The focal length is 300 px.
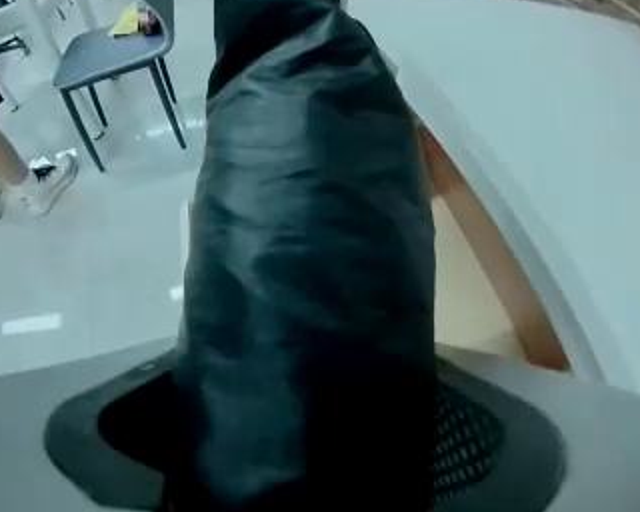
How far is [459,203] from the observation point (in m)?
0.33

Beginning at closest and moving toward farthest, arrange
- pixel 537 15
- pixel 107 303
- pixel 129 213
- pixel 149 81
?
pixel 537 15, pixel 107 303, pixel 129 213, pixel 149 81

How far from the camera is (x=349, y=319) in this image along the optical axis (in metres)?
0.07

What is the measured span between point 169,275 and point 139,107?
0.91 meters

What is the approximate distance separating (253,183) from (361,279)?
0.04 metres

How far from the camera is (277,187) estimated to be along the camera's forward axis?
0.240ft

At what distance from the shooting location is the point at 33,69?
1376 millimetres

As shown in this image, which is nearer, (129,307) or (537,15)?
(537,15)

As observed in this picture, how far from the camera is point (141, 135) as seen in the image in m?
1.11

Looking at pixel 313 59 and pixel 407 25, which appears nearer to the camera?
pixel 313 59

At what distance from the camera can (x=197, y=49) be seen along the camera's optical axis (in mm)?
1419

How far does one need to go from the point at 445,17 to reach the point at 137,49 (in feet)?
3.07

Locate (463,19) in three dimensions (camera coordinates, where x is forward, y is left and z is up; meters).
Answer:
(0.196, -0.128, 0.196)

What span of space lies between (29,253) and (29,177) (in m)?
0.29

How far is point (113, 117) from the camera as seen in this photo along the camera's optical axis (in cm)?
115.2

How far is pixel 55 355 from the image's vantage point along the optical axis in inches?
30.22

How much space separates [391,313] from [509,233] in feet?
0.58

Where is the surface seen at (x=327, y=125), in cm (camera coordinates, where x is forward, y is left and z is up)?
(6.9, -0.2, 3.2)

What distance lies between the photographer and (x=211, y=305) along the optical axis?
0.07 meters

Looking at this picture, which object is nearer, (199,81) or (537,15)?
(537,15)

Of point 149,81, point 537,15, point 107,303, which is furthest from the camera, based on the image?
point 149,81

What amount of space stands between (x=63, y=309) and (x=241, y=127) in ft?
3.69

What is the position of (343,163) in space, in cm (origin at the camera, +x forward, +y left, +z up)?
(6.9, -0.6, 2.2)
